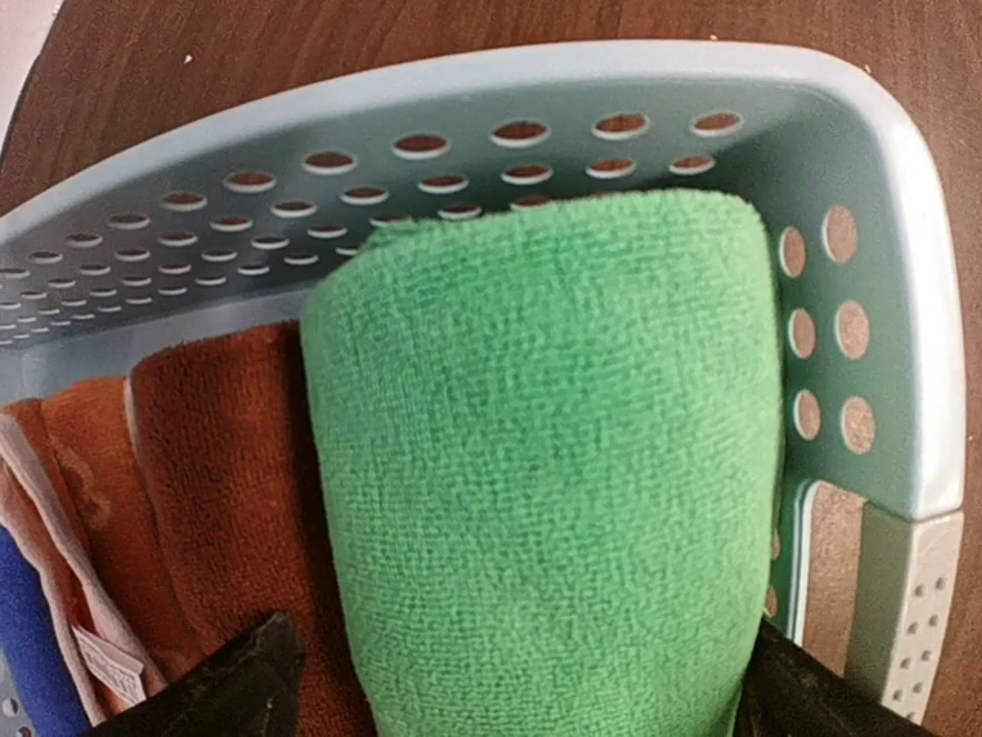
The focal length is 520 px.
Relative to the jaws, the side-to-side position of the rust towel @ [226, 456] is 0.055 m left.
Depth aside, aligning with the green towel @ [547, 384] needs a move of 0.004 m right and 0.062 m up.
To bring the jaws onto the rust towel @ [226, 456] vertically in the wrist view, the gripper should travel 0.037 m up.
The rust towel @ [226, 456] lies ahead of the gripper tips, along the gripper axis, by 0.012 m.
